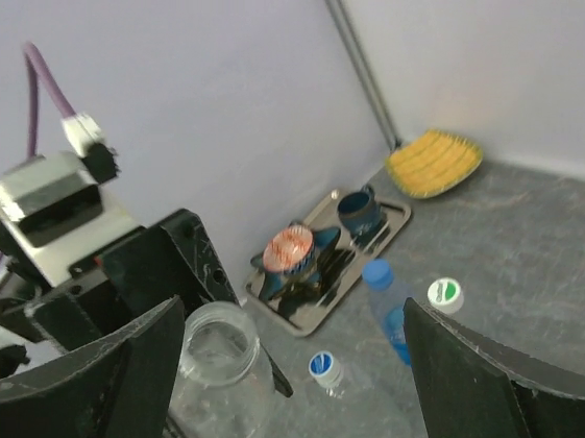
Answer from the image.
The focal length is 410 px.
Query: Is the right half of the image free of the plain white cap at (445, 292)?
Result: no
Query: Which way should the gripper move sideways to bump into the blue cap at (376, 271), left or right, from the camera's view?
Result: right
